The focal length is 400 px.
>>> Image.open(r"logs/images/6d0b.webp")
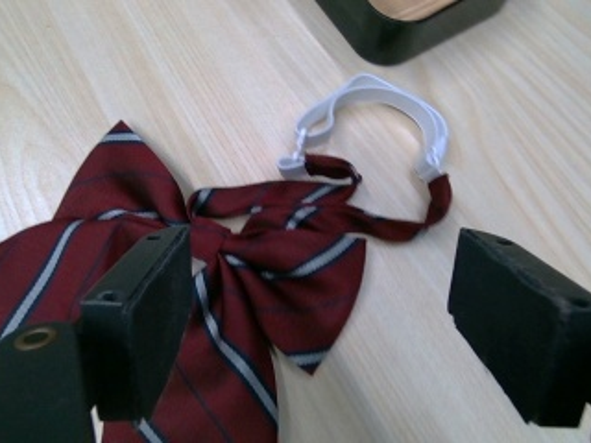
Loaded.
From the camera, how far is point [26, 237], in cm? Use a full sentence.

Measured from the camera, point [26, 237] is 15.6 centimeters away.

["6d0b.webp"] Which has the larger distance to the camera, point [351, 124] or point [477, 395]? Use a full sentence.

Out of point [351, 124] and point [477, 395], the one further from the camera is point [351, 124].

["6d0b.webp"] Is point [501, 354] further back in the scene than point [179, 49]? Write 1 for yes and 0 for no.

0

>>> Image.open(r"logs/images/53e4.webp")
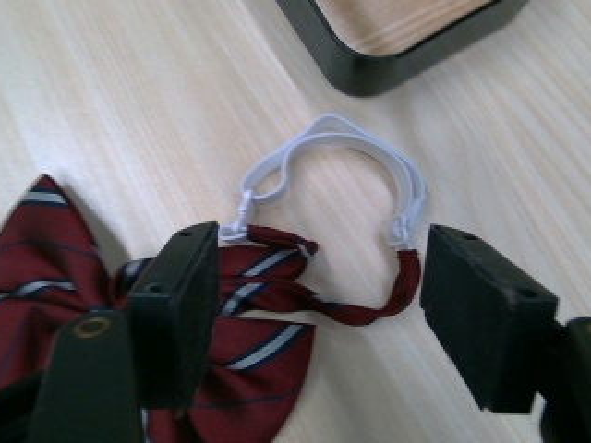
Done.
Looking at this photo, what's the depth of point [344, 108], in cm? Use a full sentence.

From where the picture was taken, point [344, 108] is about 17.0 centimeters away.

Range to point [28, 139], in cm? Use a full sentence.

Looking through the camera, point [28, 139] is about 16.3 centimeters away.

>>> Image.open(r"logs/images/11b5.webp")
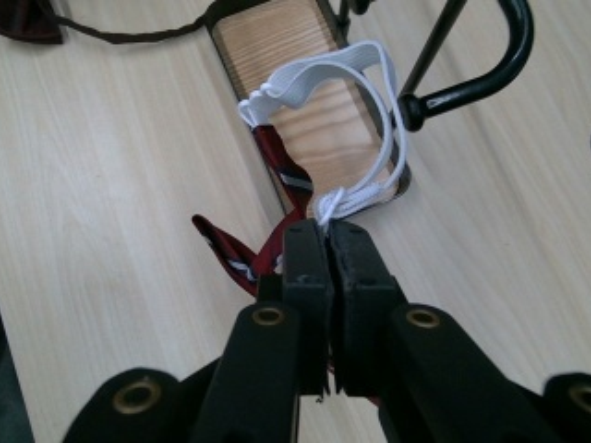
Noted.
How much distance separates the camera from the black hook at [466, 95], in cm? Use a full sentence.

From the lens, the black hook at [466, 95] is about 13.7 centimeters away.

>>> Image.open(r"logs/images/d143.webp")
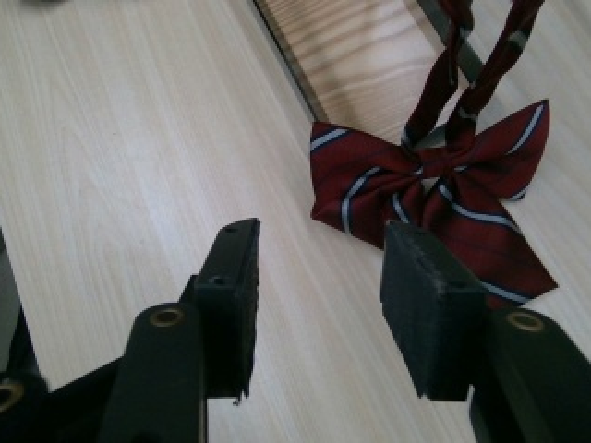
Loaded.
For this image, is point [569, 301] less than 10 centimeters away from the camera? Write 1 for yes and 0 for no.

0

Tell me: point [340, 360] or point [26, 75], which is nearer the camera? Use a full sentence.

Looking at point [340, 360] and point [26, 75], what sits nearer the lens is point [340, 360].

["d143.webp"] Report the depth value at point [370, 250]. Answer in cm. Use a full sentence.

Looking through the camera, point [370, 250] is about 25.0 centimeters away.

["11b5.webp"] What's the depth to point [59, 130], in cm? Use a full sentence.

Looking through the camera, point [59, 130] is about 32.1 centimeters away.

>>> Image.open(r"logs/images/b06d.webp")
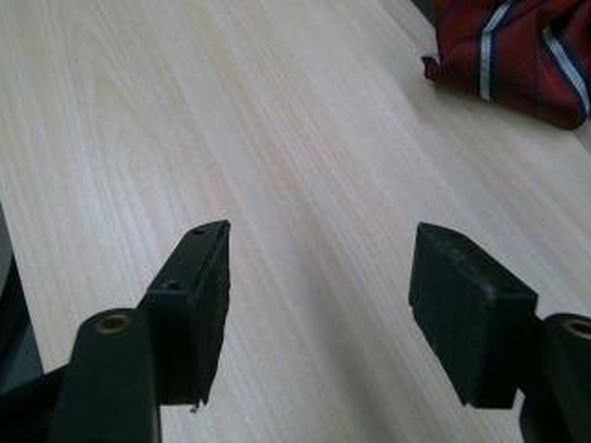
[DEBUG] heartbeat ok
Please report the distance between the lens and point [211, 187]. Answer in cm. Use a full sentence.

The distance between the lens and point [211, 187] is 18.5 centimeters.

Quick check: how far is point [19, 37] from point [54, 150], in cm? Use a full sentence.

The Euclidean distance from point [19, 37] to point [54, 150] measures 8.2 centimeters.

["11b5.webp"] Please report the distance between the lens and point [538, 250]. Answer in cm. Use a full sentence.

The z-distance from the camera to point [538, 250] is 33.1 centimeters.

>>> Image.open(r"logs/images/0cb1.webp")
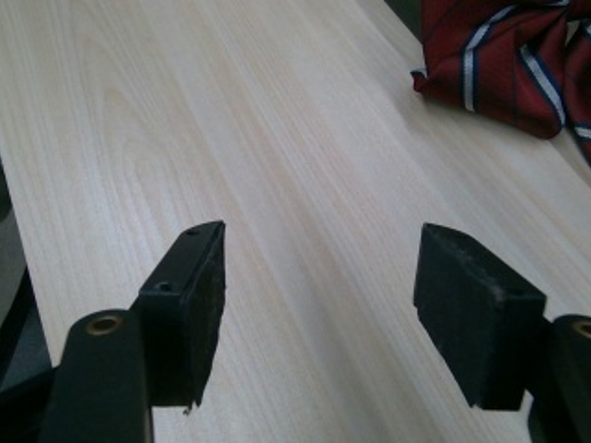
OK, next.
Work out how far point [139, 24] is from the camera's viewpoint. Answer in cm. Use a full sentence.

Point [139, 24] appears at a camera distance of 23.6 centimeters.

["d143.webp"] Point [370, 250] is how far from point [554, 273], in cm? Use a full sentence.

Measured in 3D, the distance from point [554, 273] to point [370, 250] is 10.7 centimeters.

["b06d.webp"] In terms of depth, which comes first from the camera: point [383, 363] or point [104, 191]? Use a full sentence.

The nearer to the camera, of point [383, 363] and point [104, 191], is point [383, 363].

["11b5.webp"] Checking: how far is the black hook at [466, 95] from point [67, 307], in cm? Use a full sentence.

The black hook at [466, 95] and point [67, 307] are 30.4 centimeters apart.

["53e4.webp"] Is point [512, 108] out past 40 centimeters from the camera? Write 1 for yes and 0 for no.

0

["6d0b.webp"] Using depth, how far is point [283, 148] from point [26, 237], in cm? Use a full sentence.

The straight-line distance between point [283, 148] and point [26, 237] is 11.4 centimeters.

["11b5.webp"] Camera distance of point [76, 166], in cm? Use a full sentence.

Point [76, 166] sits 31.7 centimeters from the camera.

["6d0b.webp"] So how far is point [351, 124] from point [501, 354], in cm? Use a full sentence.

Taking depth into account, point [351, 124] and point [501, 354] are 13.5 centimeters apart.

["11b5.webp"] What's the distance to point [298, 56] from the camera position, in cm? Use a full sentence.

Seen from the camera, point [298, 56] lies at a depth of 33.3 centimeters.

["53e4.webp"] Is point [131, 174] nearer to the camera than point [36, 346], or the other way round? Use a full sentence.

Of point [36, 346] and point [131, 174], the camera is closer to point [36, 346].

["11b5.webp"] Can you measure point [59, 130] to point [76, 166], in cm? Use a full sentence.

The distance from point [59, 130] to point [76, 166] is 3.5 centimeters.

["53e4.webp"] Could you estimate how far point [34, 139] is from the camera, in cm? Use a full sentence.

From where the picture was taken, point [34, 139] is about 16.3 centimeters away.

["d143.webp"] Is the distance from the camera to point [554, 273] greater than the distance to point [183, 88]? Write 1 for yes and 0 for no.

0

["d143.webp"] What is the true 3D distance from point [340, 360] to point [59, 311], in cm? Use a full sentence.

The real-world distance between point [340, 360] and point [59, 311] is approximately 18.7 centimeters.

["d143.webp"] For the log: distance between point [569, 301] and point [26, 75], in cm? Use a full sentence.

In the real scene, point [569, 301] and point [26, 75] are separated by 39.9 centimeters, point to point.

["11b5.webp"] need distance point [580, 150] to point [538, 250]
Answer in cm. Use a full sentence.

Point [580, 150] and point [538, 250] sit about 9.6 centimeters from each other.

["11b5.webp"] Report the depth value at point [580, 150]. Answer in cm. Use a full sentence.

The distance from the camera to point [580, 150] is 34.6 centimeters.

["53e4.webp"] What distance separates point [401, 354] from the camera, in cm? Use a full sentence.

Along the camera's viewing axis, point [401, 354] is 15.5 centimeters out.

